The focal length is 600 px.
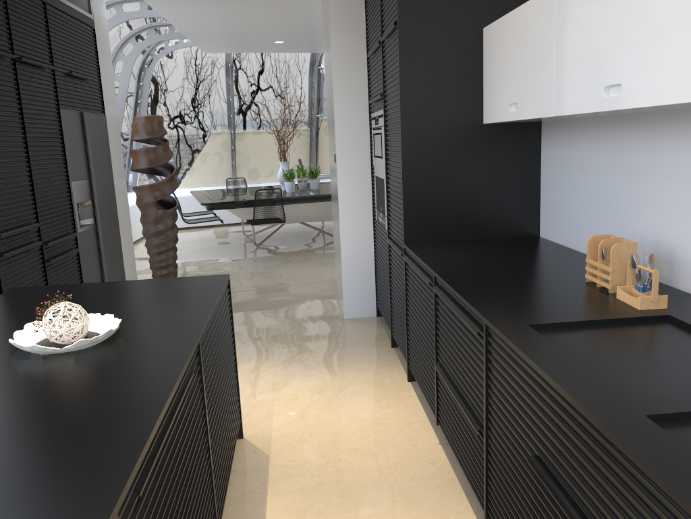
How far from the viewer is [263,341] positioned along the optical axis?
454 centimetres

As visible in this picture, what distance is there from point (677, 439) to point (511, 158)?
96.5 inches

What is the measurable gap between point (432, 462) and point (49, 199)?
3.22m

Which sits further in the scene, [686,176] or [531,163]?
[531,163]

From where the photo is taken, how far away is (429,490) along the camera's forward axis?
2.52 metres

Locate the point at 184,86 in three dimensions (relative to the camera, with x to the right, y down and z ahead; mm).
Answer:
(-2838, -3052, 10551)

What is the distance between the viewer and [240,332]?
4798mm

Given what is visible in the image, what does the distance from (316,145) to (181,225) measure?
3001 mm

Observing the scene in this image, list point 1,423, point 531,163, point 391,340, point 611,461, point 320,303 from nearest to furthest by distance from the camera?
point 611,461 → point 1,423 → point 531,163 → point 391,340 → point 320,303

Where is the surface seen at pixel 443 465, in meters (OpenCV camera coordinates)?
(0.44, 0.93, 2.71)

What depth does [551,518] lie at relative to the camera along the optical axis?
5.19 ft

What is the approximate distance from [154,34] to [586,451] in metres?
8.90

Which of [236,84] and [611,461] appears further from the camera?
[236,84]

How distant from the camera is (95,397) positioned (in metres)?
1.51

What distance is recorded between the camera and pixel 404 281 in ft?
11.7

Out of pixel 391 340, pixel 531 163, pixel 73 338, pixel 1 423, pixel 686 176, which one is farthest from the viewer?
pixel 391 340

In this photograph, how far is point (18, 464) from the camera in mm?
1200

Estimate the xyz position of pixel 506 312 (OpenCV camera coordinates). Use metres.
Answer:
(0.56, 0.18, 2.06)

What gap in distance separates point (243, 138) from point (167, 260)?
5.06m

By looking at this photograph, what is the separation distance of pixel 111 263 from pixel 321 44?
5.15 m

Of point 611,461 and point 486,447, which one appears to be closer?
point 611,461

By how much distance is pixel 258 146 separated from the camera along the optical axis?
37.4ft

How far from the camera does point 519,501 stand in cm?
182
